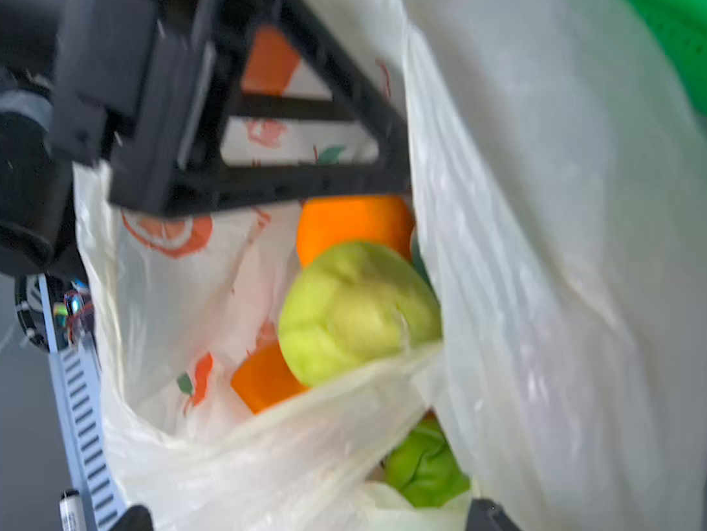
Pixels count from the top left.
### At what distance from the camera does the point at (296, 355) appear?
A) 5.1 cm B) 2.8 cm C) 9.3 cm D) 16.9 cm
D)

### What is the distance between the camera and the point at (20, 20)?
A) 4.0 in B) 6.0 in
A)

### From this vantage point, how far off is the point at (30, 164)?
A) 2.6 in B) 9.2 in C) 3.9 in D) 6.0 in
B)

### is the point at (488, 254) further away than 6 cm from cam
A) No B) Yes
B)

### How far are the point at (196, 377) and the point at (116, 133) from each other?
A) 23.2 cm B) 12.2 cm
B)

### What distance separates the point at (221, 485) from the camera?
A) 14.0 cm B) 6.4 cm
A)

